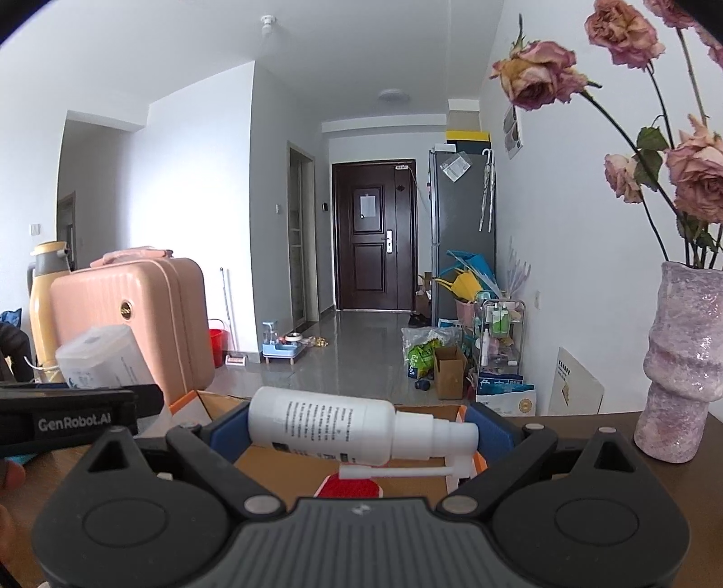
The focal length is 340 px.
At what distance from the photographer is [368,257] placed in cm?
467.8

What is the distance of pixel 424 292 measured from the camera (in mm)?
4158

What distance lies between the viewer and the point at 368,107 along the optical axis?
3.517m

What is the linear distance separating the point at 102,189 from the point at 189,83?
5.217 ft

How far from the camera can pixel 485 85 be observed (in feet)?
7.638

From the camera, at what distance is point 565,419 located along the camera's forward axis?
42.0 cm

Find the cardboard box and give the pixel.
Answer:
[294, 462]

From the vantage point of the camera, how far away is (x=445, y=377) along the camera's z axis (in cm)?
209.8

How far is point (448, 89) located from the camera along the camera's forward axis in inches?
108.13

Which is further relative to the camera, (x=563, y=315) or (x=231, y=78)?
(x=231, y=78)

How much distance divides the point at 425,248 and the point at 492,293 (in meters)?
2.555

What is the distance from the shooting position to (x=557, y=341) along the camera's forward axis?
50.01 inches

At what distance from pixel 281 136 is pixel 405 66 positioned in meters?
1.422

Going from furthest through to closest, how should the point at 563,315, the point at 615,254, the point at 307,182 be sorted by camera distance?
the point at 307,182
the point at 563,315
the point at 615,254

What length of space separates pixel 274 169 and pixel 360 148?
1.859 meters

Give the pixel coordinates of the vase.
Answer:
(683, 362)

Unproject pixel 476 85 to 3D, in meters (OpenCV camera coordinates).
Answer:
(1.114, -2.353, 2.523)

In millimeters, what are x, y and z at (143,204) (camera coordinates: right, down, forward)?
(-2225, -1238, 2724)

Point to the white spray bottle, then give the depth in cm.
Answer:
[344,430], 11.8 cm

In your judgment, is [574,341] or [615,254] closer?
[615,254]
